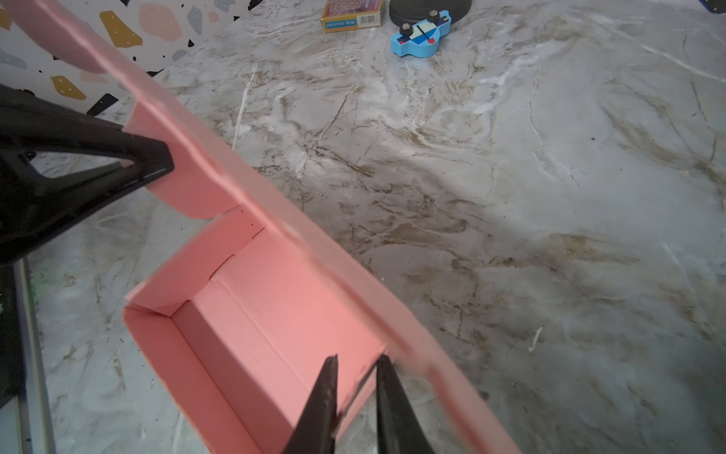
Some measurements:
The fingertips would draw even with the pink paper box at <261, 300> after a forward move of 4 in.
Compared with the jaws, the blue toy car at <417, 40> is off to the right.
The blue toy car at <417, 40> lies ahead of the gripper tips, along the gripper axis, by 12 in.
